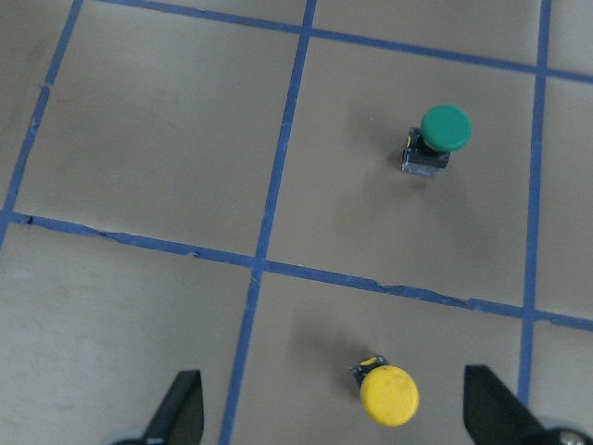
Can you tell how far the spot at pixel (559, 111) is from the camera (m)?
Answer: 0.408
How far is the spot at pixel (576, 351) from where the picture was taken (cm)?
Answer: 36.5
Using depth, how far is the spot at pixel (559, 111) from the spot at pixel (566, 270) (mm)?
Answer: 151
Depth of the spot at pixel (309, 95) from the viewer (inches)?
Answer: 16.4
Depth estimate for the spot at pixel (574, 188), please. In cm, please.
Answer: 39.2
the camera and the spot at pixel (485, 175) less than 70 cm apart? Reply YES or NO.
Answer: YES.
